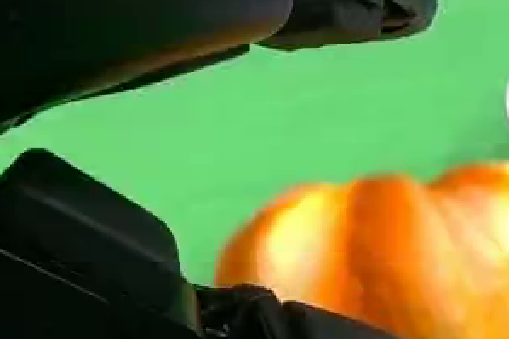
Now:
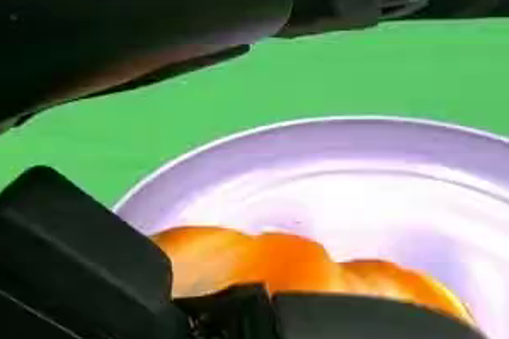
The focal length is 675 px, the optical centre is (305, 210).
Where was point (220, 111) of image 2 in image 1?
out of view
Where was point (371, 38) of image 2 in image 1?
out of view
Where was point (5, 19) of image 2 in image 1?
on the gripper
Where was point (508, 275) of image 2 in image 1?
out of view
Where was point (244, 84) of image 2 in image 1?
out of view
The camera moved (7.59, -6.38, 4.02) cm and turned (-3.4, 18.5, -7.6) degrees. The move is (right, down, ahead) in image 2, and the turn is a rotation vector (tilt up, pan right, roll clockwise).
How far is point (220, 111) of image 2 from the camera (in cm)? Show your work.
Same point in image 1: out of view, so can't triangulate
Depth ≈ 36.2 cm
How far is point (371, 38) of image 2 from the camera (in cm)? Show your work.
Same point in image 1: out of view, so can't triangulate
Depth ≈ 46.9 cm
